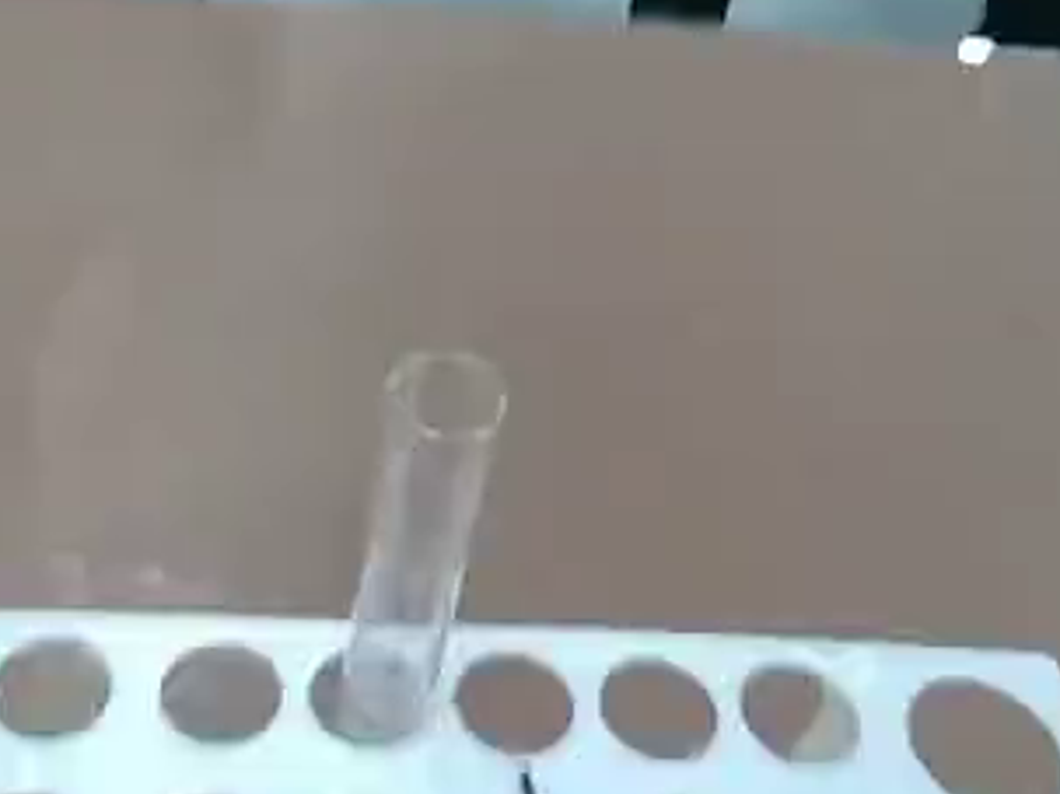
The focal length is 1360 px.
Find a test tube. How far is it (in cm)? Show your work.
Location: (442, 397)
Opposite edges: (372, 540), (466, 554)
Size in the image = sqrt((466 - 372)^2 + (554 - 540)^2) = 95 px
Actual size ≈ 1.5 cm
Distance from the camera = focal length * actual size / size in the image = 1360 * 1.5 / 95 = 21.5 cm
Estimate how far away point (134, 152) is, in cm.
56.2
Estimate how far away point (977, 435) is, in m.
0.468
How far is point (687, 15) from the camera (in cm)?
162.5
